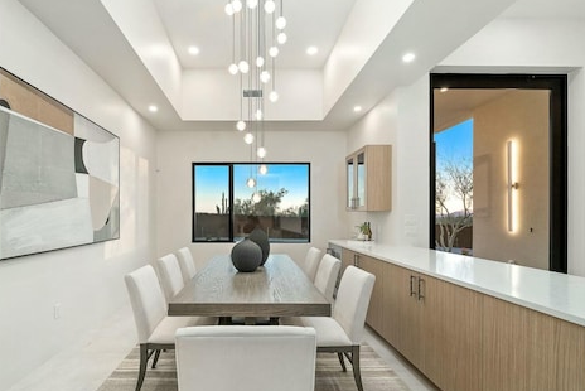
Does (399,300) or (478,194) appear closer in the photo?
(399,300)

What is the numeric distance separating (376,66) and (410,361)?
2615 millimetres

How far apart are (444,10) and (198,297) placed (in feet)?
8.35

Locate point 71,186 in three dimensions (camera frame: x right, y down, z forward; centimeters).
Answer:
(-191, -8, 296)

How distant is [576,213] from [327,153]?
3.40 m

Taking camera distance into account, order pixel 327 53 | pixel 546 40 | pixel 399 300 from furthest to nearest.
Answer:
pixel 327 53 > pixel 546 40 > pixel 399 300

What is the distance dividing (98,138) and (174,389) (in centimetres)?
256

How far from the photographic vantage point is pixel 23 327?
7.64ft

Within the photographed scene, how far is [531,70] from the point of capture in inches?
169

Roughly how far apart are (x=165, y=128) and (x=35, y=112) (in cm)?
352

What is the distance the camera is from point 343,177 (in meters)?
6.26

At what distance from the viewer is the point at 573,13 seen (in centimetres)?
414

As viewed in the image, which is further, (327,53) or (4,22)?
(327,53)

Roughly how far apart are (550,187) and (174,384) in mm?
4403

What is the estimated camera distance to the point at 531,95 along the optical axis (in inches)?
197

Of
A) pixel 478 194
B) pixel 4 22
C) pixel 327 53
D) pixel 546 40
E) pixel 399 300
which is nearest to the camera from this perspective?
pixel 4 22

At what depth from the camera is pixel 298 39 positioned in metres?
4.65

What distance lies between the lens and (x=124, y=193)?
4.40 m

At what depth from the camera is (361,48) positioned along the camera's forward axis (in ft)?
12.0

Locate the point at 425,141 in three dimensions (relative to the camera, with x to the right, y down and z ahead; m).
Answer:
(1.44, -0.58, 4.26)

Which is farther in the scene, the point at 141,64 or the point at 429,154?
the point at 429,154

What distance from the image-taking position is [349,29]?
4.09m

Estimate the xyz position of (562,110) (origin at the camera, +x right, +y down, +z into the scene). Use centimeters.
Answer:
(295, -92, 443)
